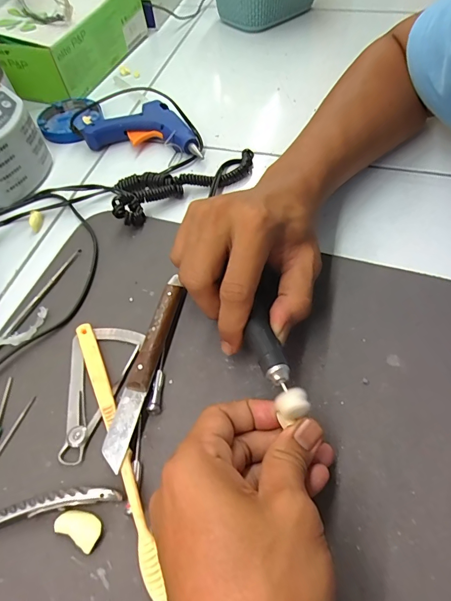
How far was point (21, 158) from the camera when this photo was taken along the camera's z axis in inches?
15.07

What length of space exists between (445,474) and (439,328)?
10.3cm

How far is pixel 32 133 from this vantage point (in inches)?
15.60

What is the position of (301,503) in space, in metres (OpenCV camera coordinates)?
(0.034, 0.091, 0.182)

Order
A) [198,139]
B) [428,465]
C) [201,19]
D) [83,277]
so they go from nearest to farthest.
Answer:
1. [428,465]
2. [83,277]
3. [198,139]
4. [201,19]

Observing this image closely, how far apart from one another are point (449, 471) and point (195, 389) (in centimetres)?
16.7

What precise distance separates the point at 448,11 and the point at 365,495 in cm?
38.7

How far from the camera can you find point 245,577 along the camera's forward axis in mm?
155

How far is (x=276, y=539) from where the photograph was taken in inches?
6.52

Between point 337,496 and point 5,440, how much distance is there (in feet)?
0.72

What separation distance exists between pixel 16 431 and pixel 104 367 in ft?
0.23

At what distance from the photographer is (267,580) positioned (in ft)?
0.51

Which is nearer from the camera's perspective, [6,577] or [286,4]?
[6,577]

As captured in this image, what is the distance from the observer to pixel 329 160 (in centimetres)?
33.0

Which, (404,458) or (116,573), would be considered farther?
(404,458)

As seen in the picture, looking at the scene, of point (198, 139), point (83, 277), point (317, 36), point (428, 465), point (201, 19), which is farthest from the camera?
point (201, 19)

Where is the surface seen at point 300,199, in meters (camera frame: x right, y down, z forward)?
(0.057, -0.078, 0.294)

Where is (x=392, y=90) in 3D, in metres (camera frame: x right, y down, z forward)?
(0.161, -0.203, 0.366)

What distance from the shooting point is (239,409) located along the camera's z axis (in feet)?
0.79

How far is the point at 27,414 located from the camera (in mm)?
279

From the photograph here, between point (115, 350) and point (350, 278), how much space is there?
20.1 cm

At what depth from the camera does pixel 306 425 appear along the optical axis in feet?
0.74
